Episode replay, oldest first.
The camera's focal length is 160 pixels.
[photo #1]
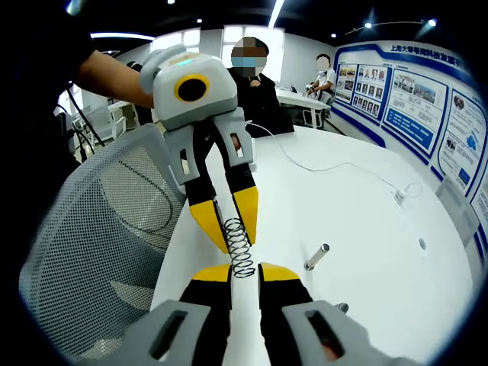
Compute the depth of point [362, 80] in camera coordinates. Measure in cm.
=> Approx. 206.9 cm.
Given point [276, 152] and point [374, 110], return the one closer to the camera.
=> Point [276, 152].
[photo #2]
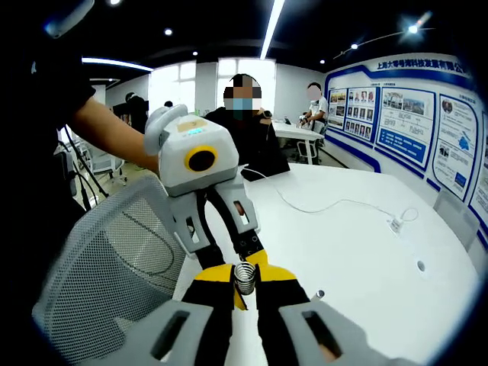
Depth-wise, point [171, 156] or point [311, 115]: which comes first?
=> Point [171, 156].
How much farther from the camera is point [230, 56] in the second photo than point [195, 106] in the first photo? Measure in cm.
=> 326.9 cm.
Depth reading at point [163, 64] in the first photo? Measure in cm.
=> Approx. 9.1 cm.
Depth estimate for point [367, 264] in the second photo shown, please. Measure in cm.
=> Approx. 25.2 cm.
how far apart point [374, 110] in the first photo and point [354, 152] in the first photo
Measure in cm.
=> Approx. 265.0 cm.
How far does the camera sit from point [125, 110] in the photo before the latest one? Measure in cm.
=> Approx. 262.6 cm.
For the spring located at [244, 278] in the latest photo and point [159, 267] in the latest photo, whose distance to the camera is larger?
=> Point [159, 267] in the latest photo.
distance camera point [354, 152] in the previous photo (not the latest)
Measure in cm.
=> Approx. 57.5 cm.
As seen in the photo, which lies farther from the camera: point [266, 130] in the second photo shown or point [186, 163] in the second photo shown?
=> Point [266, 130] in the second photo shown.
